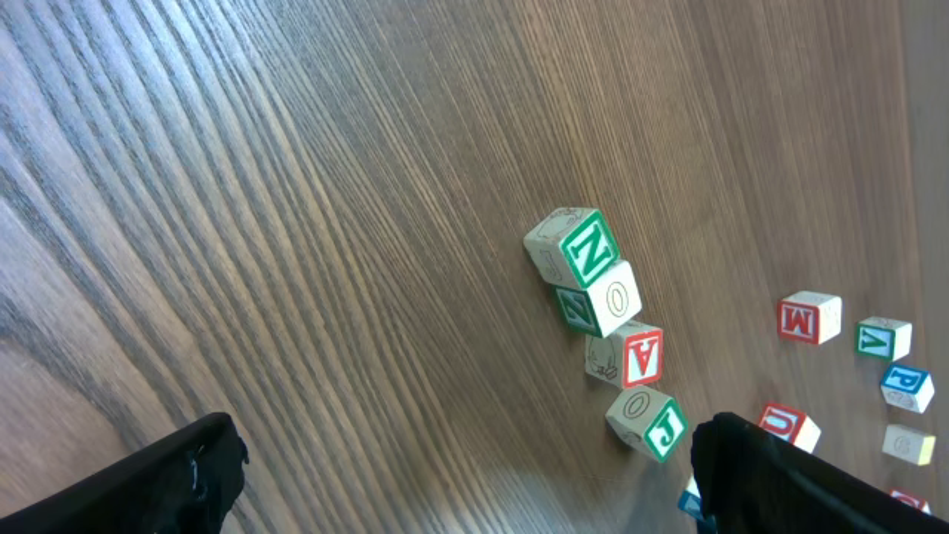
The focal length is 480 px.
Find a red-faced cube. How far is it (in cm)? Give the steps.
Position in the image: (625, 355)
Edges: (586, 354), (662, 354)
Size in pixels = 662 - 586 = 76 px
Actual size: about 4.1 cm
Distance = focal length * actual size / size in pixels = 480 * 4.1 / 76 = 25.9 cm
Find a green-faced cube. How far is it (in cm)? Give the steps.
Position in the image: (571, 246)
Edges: (541, 274), (604, 221)
Size in pixels = sqrt((604 - 541)^2 + (274 - 221)^2) = 82 px
Actual size: about 4.0 cm
Distance = focal length * actual size / size in pixels = 480 * 4.0 / 82 = 23.4 cm
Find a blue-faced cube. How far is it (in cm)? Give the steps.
Position in the image: (908, 386)
Edges: (902, 406), (913, 368)
Size in pixels = sqrt((913 - 902)^2 + (406 - 368)^2) = 40 px
Actual size: about 3.9 cm
Distance = focal length * actual size / size in pixels = 480 * 3.9 / 40 = 46.8 cm
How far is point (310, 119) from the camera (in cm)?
19.2
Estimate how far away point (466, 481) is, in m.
0.25
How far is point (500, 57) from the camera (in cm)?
22.8
